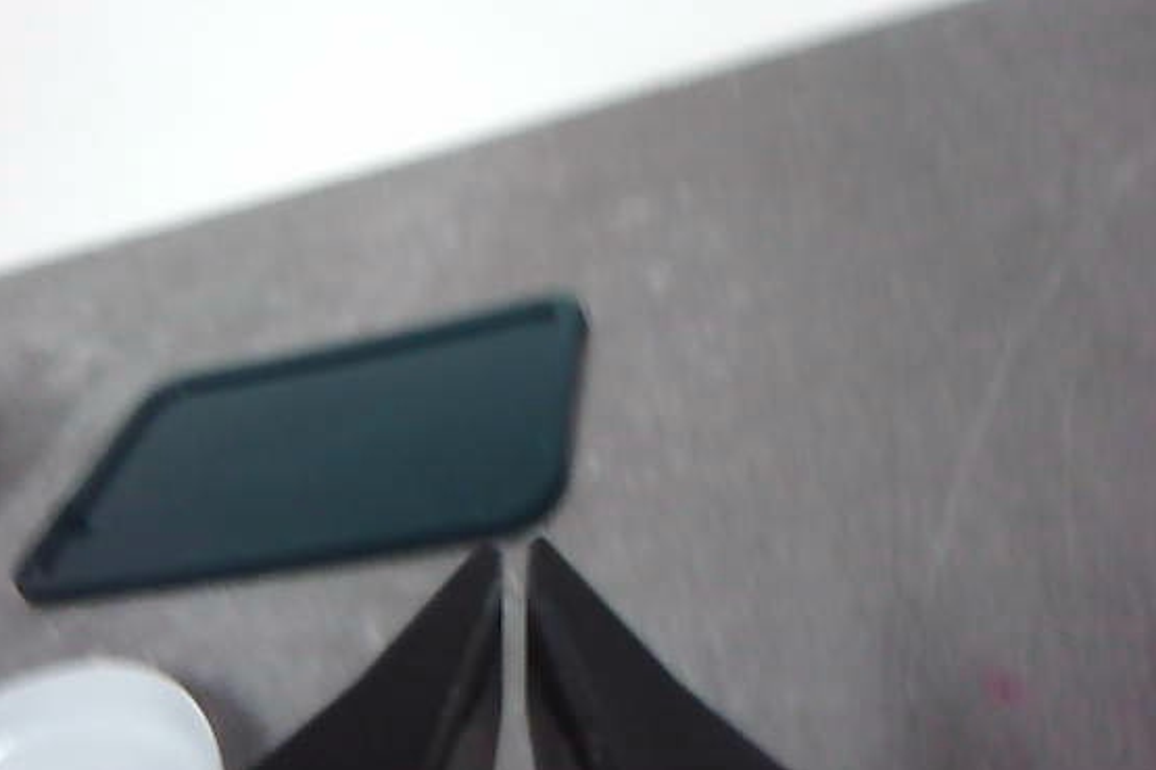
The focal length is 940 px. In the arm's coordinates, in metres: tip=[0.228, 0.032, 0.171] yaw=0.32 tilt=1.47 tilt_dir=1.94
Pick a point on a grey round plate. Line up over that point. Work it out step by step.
Grey round plate: pixel (23, 756)
Spot straight below the gripper: below the picture
Error right in the picture ≈ -0.242 m
Error up in the picture ≈ 0.140 m
Picture right, in the arm's axes = (cos(yaw), sin(yaw)) = (cos(0.32), sin(0.32)) = (0.949, 0.315)
Picture up, in the arm's axes = (-sin(yaw), cos(yaw)) = (-0.315, 0.949)
Move = error right × picture right + error up × picture up = -0.242 × (0.949, 0.315) + 0.140 × (-0.315, 0.949) = (-0.274, 0.057) m
Target = tip + move = (0.228, 0.032) + (-0.274, 0.057) = (-0.046, 0.089) m
Distance to move = √((-0.274)² + 0.057²) = 0.280 m
Already lined up (within 0.02 m)? 0.280 ≥ 0.02, so no
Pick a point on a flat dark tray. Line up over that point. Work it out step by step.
Flat dark tray: pixel (324, 443)
Spot straight below the gripper: below the picture
Error right in the picture ≈ -0.146 m
Error up in the picture ≈ 0.284 m
Picture right, in the arm's axes = (cos(yaw), sin(yaw)) = (cos(0.32), sin(0.32)) = (0.949, 0.315)
Picture up, in the arm's axes = (-sin(yaw), cos(yaw)) = (-0.315, 0.949)
Move = error right × picture right + error up × picture up = -0.146 × (0.949, 0.315) + 0.284 × (-0.315, 0.949) = (-0.228, 0.224) m
Target = tip + move = (0.228, 0.032) + (-0.228, 0.224) = (0.000, 0.256) m
Distance to move = √((-0.228)² + 0.224²) = 0.320 m
Already lined up (within 0.02 m)? 0.320 ≥ 0.02, so no
